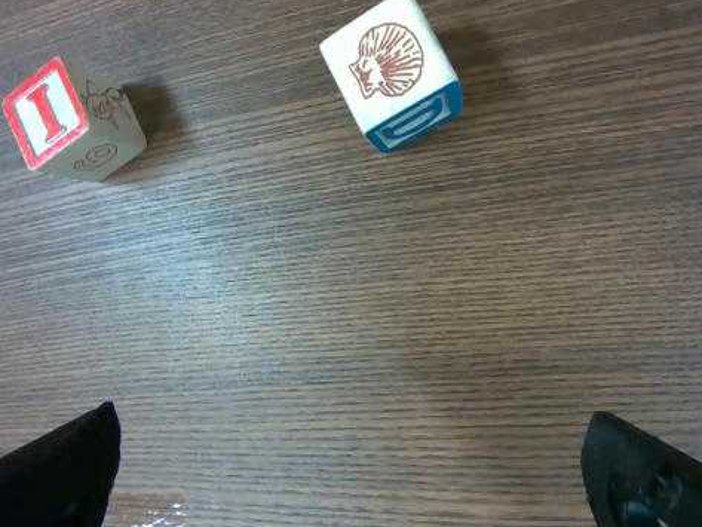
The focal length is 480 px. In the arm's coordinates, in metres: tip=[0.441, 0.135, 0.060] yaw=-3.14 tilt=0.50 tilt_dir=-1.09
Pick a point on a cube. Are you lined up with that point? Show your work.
Cube: at (67, 109)
Spot straight below the gripper: (402, 363)
Gap right in the picture ≈ -0.112 m
Gap up in the picture ≈ 0.085 m
Picture right, in the arm's axes = (cos(yaw), sin(yaw)) = (cos(-3.14), sin(-3.14)) = (-1.000, -0.002)
Picture up, in the arm's axes = (-sin(yaw), cos(yaw)) = (0.002, -1.000)
Move = gap right · picture right + gap up · picture up = -0.112 · (-1.000, -0.002) + 0.085 · (0.002, -1.000) = (0.112, -0.085) m
Target = tip + move = (0.441, 0.135) + (0.112, -0.085) = (0.553, 0.050) m
Distance to move = √(0.112² + (-0.085)²) = 0.141 m
Lined up (within 0.02 m)? 0.141 ≥ 0.02, so no
